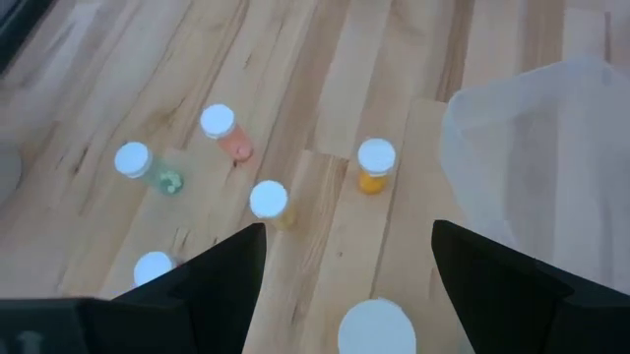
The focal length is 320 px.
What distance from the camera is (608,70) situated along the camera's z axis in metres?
0.302

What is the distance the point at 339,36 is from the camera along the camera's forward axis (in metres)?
0.339

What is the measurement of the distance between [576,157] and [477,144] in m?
0.083

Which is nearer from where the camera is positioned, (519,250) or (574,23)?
(519,250)

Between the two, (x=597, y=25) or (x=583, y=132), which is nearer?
(x=583, y=132)

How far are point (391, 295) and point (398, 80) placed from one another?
0.202m

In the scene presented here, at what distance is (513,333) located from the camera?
0.221 ft

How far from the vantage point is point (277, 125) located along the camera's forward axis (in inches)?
12.16

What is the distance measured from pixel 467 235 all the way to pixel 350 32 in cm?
30.4

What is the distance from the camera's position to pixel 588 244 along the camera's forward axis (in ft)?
0.828

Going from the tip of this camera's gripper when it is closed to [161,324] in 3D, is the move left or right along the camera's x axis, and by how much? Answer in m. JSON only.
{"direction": "left", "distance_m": 0.035}

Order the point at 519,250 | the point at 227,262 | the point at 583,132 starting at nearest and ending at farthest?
the point at 227,262
the point at 519,250
the point at 583,132

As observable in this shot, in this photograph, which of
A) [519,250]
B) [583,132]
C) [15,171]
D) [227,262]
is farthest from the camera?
[15,171]

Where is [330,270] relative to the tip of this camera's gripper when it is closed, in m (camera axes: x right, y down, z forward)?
(0.000, 0.055, 0.151)

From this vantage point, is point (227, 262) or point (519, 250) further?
point (519, 250)

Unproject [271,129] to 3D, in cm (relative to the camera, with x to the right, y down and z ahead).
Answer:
(-4.5, -4.9, 30.8)

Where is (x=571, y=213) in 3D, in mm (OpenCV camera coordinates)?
(210, 28, 261)

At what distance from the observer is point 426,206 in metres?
0.272

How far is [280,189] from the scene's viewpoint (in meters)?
0.222

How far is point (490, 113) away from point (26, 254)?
1.459 feet

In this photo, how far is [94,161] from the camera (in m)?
0.311

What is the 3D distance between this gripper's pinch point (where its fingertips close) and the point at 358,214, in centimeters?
16.7

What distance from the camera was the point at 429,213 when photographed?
270 mm

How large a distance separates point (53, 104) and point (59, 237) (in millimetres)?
149

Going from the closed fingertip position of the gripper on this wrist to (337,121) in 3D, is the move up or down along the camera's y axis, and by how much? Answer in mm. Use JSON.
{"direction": "up", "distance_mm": 75}

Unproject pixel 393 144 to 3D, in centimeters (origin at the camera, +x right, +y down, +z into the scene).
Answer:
(6.9, -3.3, 29.3)

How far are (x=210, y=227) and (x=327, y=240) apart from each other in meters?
0.104
